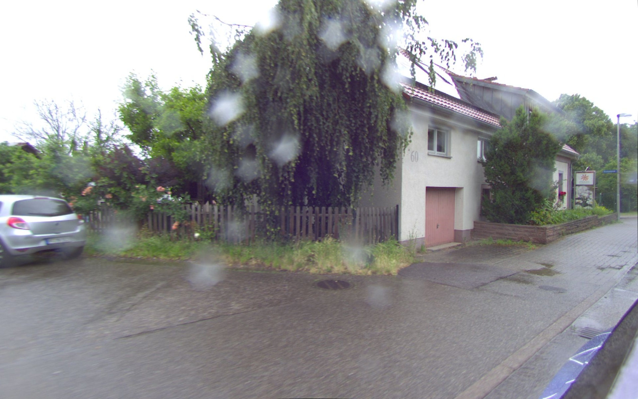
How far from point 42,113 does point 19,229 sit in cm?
1831

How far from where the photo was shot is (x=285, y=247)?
8.09 m

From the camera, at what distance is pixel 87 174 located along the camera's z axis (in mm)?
10336

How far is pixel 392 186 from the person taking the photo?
9289 millimetres

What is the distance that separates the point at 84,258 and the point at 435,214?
32.5ft

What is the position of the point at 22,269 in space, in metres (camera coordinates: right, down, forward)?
(-5.82, 1.41, 6.55)

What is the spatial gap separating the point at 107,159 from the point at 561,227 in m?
14.3

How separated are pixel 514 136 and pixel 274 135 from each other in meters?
8.05

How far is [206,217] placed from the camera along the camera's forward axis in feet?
29.5

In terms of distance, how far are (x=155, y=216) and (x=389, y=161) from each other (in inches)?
252

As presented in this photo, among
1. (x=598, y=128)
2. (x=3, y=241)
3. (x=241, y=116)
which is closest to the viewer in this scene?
(x=241, y=116)

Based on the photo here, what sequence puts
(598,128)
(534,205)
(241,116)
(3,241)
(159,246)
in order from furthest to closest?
(598,128), (534,205), (159,246), (3,241), (241,116)

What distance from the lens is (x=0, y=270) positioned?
21.3 feet

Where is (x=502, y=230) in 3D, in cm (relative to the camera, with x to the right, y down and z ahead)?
(651, 117, 1143)

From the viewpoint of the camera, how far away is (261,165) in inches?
299

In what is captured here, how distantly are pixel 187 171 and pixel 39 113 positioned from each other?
1646 centimetres

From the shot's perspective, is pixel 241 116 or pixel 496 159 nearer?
pixel 241 116

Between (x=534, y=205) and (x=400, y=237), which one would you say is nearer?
(x=400, y=237)

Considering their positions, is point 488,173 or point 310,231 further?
point 488,173

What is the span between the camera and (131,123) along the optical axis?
37.2 feet

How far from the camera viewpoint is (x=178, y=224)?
890 centimetres

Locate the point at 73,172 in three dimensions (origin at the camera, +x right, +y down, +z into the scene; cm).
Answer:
(-709, -66, 970)

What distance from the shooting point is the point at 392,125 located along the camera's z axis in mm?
7426
